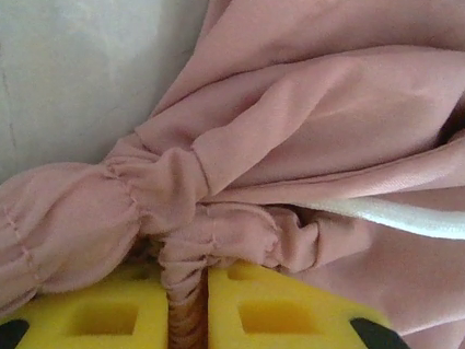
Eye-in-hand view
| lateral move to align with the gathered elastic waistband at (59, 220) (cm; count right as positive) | -2 |
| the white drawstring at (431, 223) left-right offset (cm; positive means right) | 5 |
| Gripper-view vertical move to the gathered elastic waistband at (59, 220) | up |
